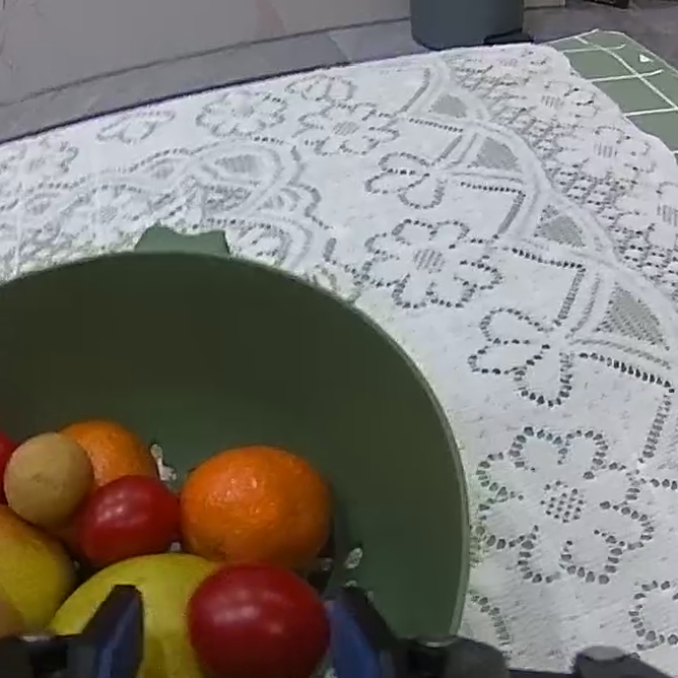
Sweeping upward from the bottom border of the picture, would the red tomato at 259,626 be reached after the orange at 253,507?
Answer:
No
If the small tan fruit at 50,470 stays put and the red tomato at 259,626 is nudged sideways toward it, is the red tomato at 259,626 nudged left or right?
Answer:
Left
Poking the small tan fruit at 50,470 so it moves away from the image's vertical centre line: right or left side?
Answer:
Right
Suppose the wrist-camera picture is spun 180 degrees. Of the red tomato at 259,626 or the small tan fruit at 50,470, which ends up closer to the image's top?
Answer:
The red tomato
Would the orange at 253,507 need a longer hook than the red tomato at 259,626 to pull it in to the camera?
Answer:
Yes
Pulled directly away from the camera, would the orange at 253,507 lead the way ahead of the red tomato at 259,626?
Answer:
Yes
